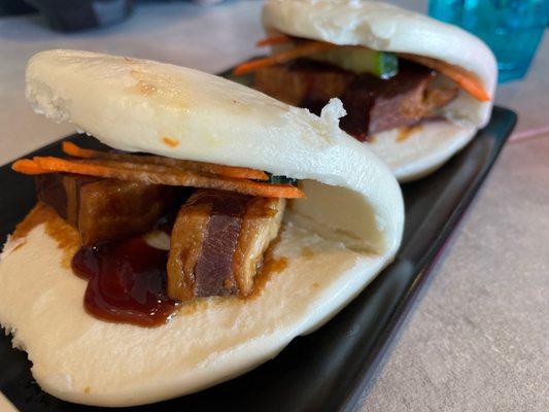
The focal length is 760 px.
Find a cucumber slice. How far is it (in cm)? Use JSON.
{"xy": [361, 60], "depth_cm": 26.4}
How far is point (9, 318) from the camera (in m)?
0.188
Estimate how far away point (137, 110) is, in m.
0.163
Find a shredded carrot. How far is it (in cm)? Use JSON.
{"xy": [158, 175], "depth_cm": 18.3}
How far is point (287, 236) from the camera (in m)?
0.211
